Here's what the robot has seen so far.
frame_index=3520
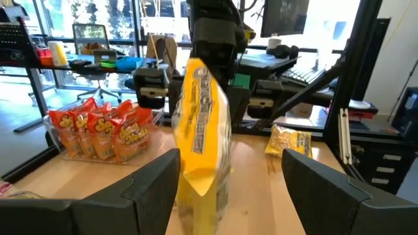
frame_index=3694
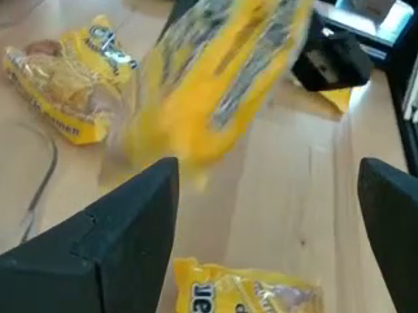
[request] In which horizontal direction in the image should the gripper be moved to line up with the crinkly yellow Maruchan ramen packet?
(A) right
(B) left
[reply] B
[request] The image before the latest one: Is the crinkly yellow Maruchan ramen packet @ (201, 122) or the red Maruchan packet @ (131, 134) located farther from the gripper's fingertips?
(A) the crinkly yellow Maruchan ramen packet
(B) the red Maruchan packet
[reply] B
